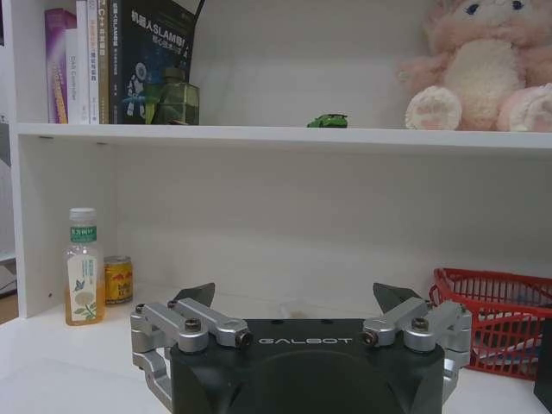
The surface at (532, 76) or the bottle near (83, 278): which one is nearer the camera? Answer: the surface at (532, 76)
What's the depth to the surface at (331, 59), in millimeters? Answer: It's 663 millimeters away.
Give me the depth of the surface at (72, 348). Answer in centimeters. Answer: It's 52.4 centimeters away.
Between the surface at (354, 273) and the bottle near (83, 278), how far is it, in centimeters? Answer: Roughly 50.8 centimeters.
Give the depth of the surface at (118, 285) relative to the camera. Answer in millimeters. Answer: Looks like 667 millimeters.
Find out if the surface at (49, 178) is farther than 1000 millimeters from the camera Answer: No.
